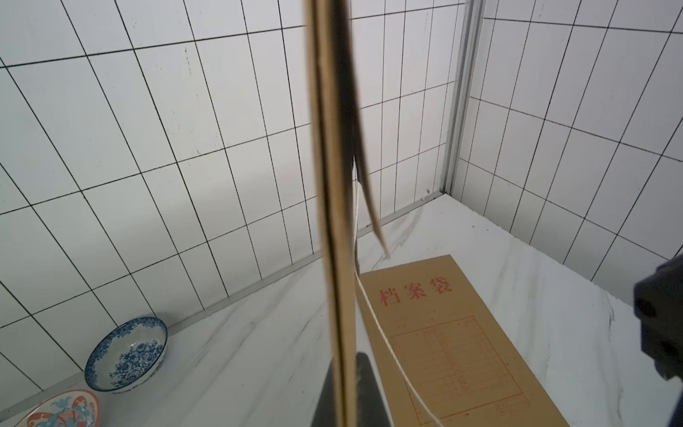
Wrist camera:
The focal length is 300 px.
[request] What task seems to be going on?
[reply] Handling a thin brown item, perhaps a paper envelope
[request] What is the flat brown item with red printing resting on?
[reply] A white marble-look surface
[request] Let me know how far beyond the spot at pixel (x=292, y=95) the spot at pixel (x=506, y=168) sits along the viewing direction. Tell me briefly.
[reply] Looks like 0.217 m.
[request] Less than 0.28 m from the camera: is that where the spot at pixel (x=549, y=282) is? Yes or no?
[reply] No
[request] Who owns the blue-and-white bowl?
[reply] Can't tell from the photo
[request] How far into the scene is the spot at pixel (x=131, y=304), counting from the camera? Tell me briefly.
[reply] 0.546 m, roughly.
